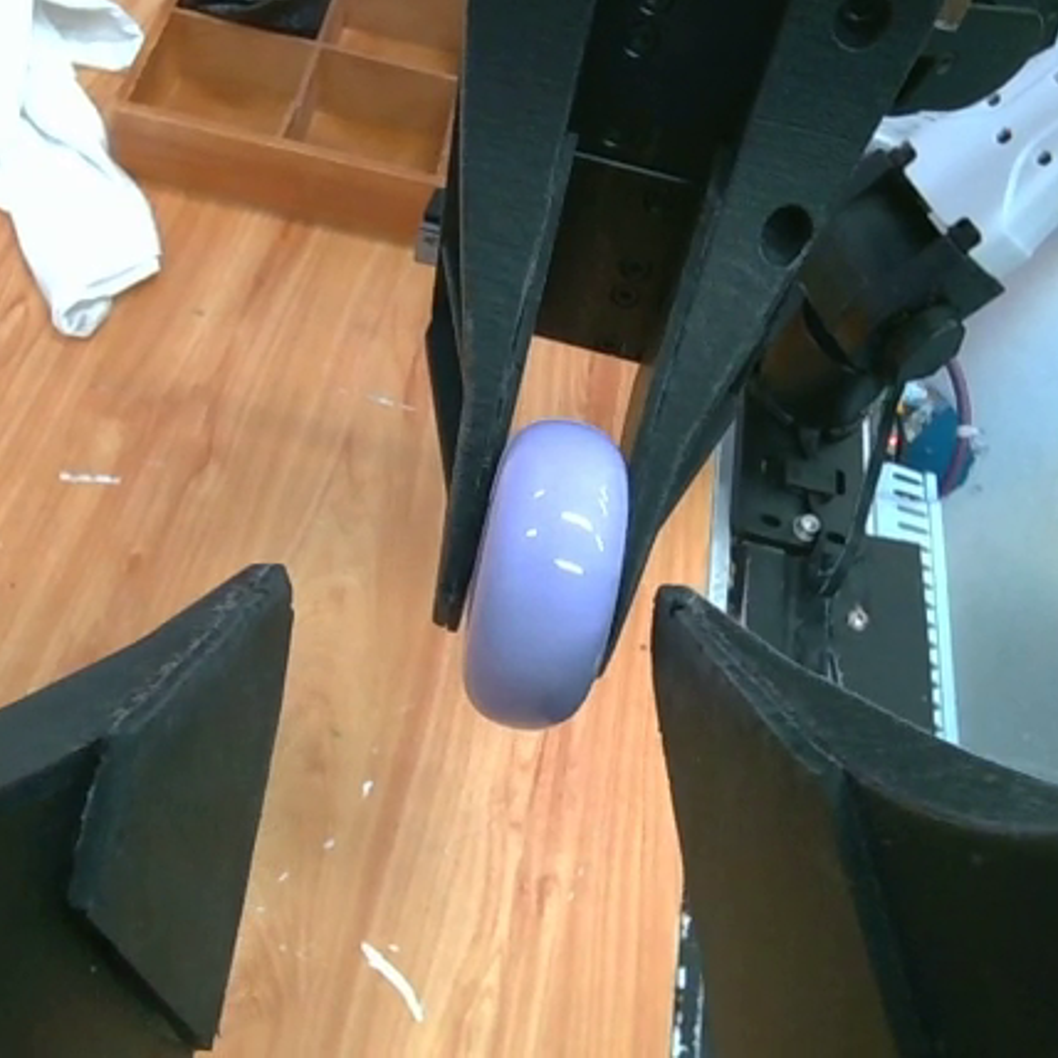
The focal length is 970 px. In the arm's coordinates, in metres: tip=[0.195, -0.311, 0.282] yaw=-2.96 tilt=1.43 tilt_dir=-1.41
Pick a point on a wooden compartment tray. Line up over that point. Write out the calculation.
Wooden compartment tray: pixel (258, 144)
Going straight down, the gripper lands at: (462, 593)
Gap right in the picture ~ -0.084 m
Gap up in the picture ~ 0.343 m
Picture right, in the arm's axes = (cos(yaw), sin(yaw)) = (cos(-2.96), sin(-2.96)) = (-0.984, -0.181)
Picture up, in the arm's axes = (-sin(yaw), cos(yaw)) = (0.181, -0.984)
Move = gap right * picture right + gap up * picture up = -0.084 * (-0.984, -0.181) + 0.343 * (0.181, -0.984) = (0.145, -0.322) m
Target = tip + move = (0.195, -0.311) + (0.145, -0.322) = (0.340, -0.633) m
Length of the move = sqrt(0.145**2 + (-0.322)**2) = 0.353 m
Lined up already (within 0.02 m)? 0.353 >= 0.02, so no
